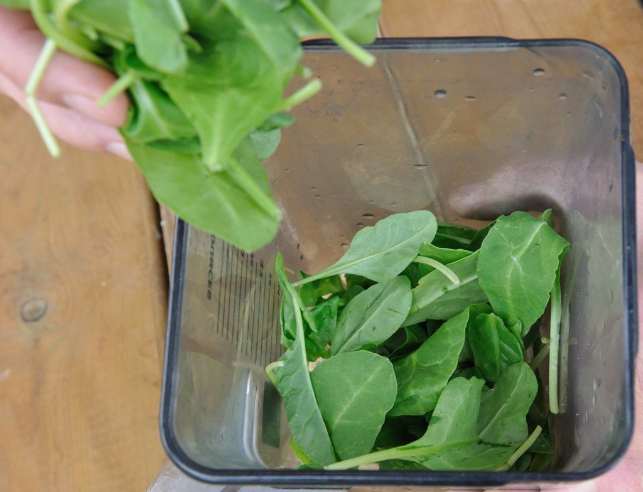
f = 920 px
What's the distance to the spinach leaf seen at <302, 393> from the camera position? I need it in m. 0.401 metres or so.
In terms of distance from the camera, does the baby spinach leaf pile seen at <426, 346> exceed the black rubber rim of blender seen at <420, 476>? yes
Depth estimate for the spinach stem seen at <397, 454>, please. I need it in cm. 38.6 centimetres, roughly.
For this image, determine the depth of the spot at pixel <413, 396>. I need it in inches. Close to 15.7 inches.
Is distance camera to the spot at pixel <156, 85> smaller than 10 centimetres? no
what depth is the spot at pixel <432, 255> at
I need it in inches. Around 16.2 inches.
